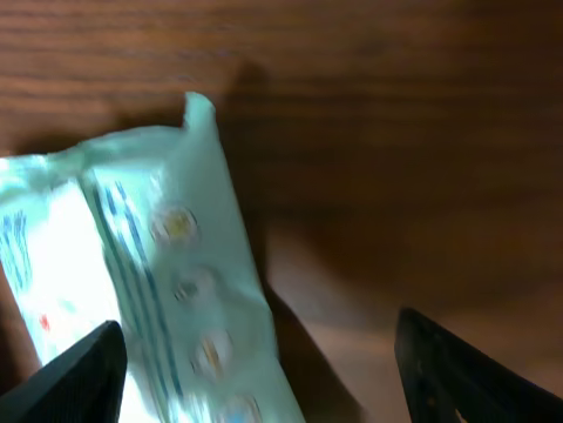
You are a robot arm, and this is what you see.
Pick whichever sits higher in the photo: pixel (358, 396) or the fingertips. In the photo, the fingertips appear higher than pixel (358, 396).
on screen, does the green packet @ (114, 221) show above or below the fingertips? In the image, the green packet @ (114, 221) is above the fingertips.
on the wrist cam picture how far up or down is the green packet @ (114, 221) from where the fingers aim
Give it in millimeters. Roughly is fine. 26 mm up in the tool frame.
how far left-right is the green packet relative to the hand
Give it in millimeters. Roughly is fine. Close to 36 mm to the left.
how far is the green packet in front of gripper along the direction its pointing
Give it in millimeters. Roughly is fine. The green packet: 19 mm.
